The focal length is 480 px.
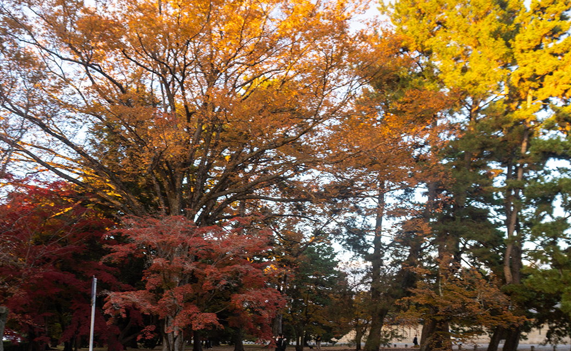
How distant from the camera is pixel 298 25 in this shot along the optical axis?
16.0 metres

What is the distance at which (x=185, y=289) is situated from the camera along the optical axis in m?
14.1

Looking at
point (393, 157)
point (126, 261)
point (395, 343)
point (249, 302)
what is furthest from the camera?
point (395, 343)

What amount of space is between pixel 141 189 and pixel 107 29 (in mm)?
8125

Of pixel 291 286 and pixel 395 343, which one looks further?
pixel 395 343

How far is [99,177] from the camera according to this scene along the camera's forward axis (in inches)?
726

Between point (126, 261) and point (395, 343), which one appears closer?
point (126, 261)

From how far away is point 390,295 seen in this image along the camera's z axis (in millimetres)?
24874

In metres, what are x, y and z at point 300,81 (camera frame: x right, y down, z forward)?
(0.51, -3.24, 16.95)

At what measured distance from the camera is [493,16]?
24.8 metres

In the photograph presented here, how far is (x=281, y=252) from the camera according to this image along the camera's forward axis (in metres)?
23.6

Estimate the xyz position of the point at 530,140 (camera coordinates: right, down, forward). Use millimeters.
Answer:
(11865, -1684, 24236)

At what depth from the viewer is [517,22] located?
25803 mm

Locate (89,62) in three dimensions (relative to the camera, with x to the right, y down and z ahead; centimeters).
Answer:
(-670, -385, 1641)

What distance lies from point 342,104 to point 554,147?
1167cm

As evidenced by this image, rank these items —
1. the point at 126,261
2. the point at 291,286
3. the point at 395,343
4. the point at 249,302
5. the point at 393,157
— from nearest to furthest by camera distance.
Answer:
the point at 249,302
the point at 393,157
the point at 126,261
the point at 291,286
the point at 395,343

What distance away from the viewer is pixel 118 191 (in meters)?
17.8

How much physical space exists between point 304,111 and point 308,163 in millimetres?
1780

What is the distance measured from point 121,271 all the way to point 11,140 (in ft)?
30.9

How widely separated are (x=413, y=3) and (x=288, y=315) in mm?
19309

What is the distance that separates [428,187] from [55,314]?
1939cm

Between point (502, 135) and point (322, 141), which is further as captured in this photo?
point (502, 135)

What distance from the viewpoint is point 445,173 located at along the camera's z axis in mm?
24803
